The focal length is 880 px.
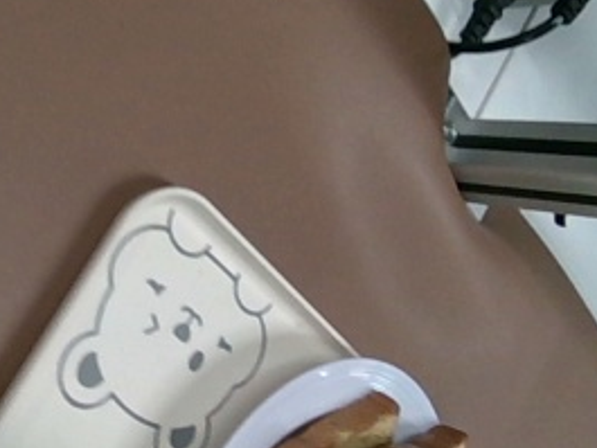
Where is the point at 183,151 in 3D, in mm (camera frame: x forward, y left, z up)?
(415, 55, 34)

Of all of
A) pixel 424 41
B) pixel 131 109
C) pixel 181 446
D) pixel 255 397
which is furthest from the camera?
pixel 424 41

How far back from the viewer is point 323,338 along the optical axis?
1.629 ft

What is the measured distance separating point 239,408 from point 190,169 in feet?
0.43

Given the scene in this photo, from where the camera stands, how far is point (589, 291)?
0.73m

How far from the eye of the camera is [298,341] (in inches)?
19.13

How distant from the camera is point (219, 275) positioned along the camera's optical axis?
436 mm

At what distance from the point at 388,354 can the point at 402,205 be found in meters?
0.09

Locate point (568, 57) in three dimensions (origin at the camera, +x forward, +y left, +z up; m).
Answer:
(0.673, -0.192, 0.120)

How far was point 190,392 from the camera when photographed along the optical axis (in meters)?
0.43

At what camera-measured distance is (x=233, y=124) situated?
43.6 centimetres

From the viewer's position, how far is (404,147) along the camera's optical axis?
53.6 cm

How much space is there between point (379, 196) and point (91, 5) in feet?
0.72

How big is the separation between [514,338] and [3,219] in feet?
1.39

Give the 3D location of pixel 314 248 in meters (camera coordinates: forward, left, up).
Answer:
(0.490, -0.007, -0.014)

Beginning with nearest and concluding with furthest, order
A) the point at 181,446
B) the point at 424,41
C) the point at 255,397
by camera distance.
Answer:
the point at 181,446 → the point at 255,397 → the point at 424,41

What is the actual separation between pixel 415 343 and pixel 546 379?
181 mm

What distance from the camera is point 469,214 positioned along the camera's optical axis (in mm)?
592

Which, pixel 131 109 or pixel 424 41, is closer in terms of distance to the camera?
pixel 131 109

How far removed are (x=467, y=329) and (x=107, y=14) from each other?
0.34 meters

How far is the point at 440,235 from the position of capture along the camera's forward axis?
573 millimetres

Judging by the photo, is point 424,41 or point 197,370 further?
point 424,41
